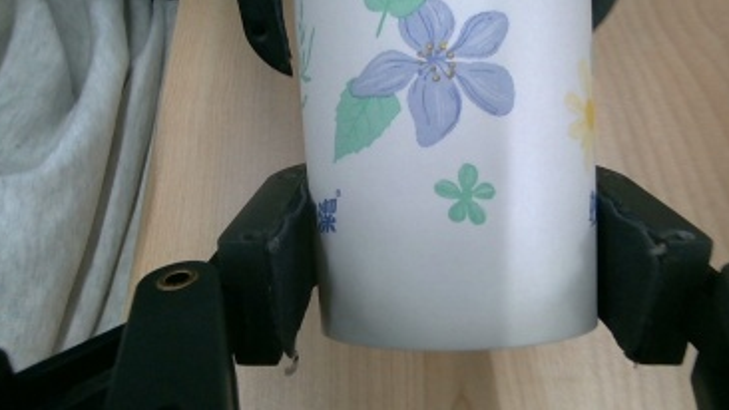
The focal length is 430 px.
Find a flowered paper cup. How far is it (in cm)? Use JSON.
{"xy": [445, 14], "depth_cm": 6.8}
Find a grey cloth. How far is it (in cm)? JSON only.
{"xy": [78, 24], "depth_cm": 21.8}
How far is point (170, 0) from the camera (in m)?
0.258
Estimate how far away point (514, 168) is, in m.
0.070
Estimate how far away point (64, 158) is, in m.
0.168
